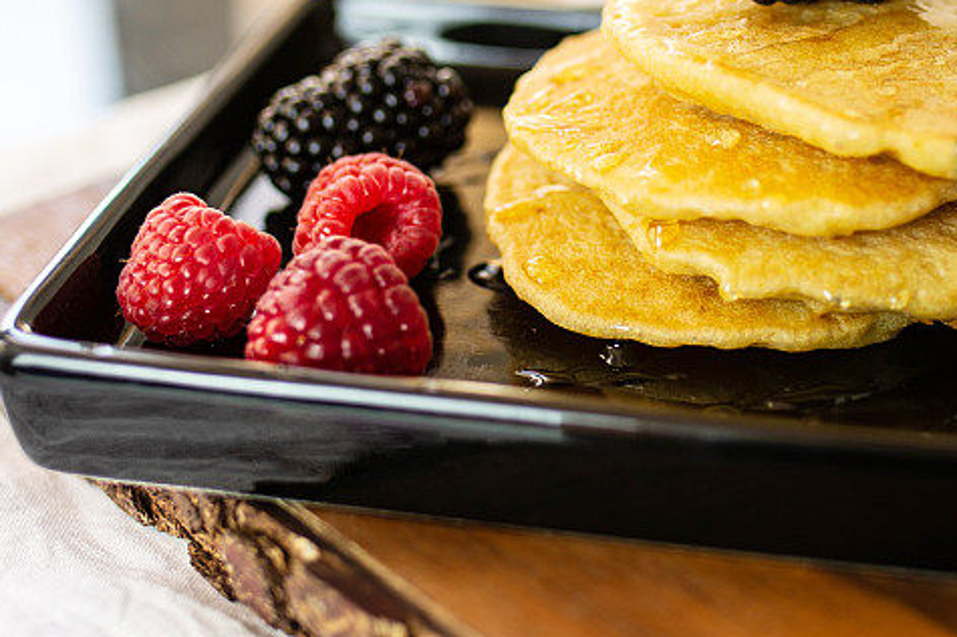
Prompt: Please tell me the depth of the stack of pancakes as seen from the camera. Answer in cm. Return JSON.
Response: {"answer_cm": 26.4}

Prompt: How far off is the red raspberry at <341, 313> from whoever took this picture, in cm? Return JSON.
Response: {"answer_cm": 25.4}

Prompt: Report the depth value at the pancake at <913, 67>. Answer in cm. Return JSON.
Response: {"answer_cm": 26.9}

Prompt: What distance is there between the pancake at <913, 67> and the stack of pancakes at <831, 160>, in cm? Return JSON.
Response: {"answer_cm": 1.6}

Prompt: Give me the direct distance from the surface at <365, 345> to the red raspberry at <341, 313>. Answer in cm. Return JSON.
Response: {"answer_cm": 0.5}

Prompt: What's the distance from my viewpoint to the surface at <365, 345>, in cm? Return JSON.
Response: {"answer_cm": 25.4}

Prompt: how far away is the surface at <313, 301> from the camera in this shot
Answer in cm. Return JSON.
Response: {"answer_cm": 25.4}

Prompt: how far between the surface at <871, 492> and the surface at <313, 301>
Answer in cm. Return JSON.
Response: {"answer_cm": 6.8}

